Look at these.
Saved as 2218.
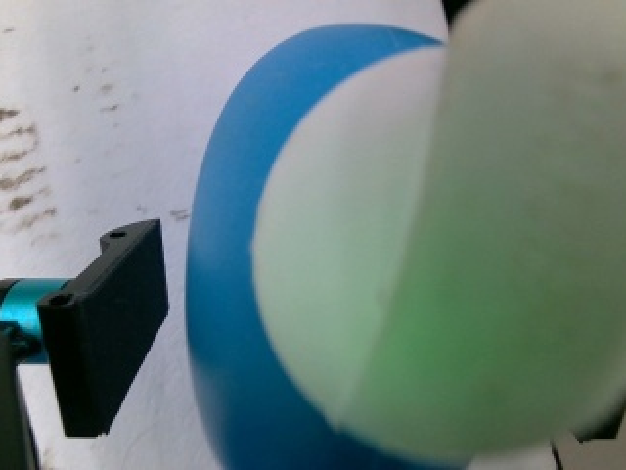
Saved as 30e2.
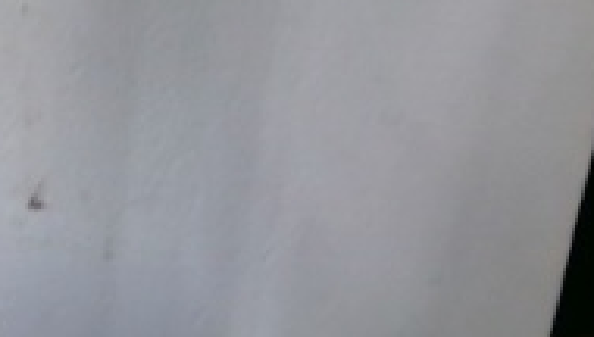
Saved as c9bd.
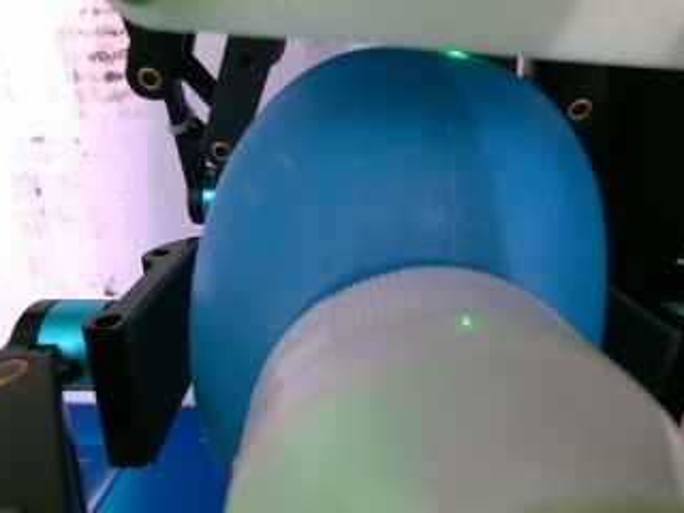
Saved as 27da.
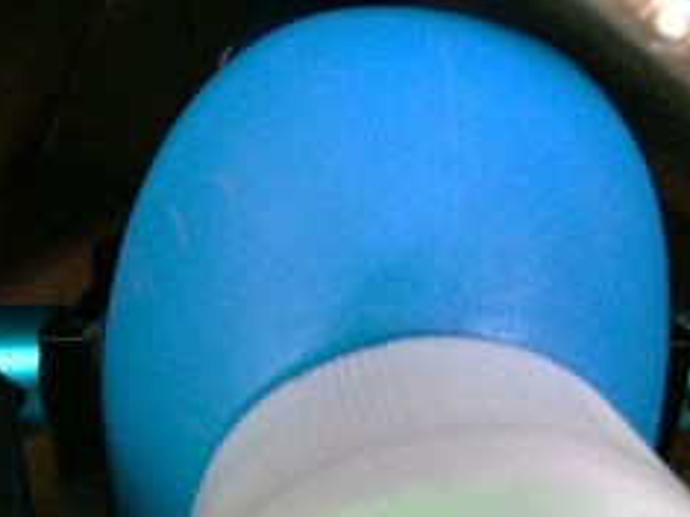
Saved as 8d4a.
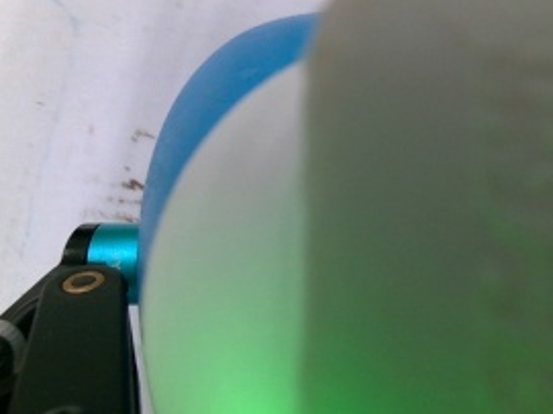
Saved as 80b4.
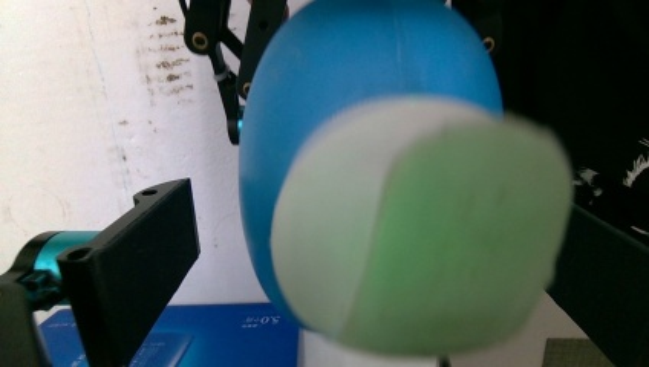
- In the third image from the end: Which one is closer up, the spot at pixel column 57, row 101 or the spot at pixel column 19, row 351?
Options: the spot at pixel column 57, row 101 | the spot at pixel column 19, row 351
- the spot at pixel column 19, row 351
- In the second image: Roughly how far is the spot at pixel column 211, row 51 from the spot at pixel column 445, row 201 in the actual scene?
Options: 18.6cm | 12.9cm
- 12.9cm
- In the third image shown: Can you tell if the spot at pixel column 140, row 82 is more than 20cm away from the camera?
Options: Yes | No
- No
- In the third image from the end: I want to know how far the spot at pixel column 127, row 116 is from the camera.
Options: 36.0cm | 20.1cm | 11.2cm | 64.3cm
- 20.1cm
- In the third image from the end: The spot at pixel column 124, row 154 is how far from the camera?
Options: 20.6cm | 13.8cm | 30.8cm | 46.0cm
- 20.6cm
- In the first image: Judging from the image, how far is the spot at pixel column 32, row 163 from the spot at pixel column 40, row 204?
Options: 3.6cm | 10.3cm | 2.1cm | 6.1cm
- 2.1cm
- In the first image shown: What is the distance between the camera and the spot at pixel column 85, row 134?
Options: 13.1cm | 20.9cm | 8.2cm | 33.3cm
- 20.9cm
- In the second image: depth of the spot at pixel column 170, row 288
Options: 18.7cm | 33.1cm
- 33.1cm
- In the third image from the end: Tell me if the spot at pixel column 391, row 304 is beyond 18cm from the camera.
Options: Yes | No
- No
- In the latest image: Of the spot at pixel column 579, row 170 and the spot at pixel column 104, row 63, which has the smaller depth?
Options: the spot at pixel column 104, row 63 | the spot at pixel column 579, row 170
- the spot at pixel column 104, row 63
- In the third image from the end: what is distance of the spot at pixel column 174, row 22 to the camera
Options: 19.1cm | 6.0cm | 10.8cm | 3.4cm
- 19.1cm
